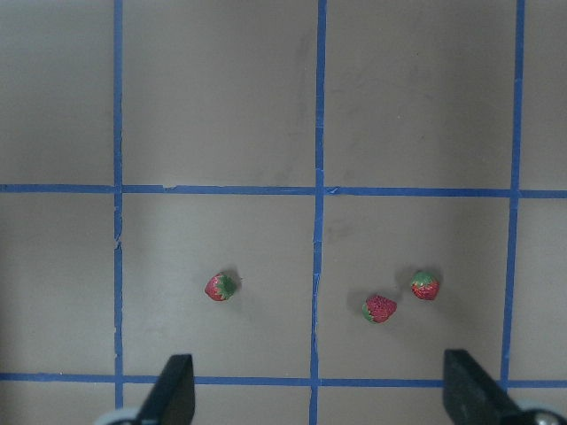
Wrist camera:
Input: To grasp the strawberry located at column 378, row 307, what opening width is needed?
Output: 32 mm.
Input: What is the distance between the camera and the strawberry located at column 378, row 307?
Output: 477 mm.
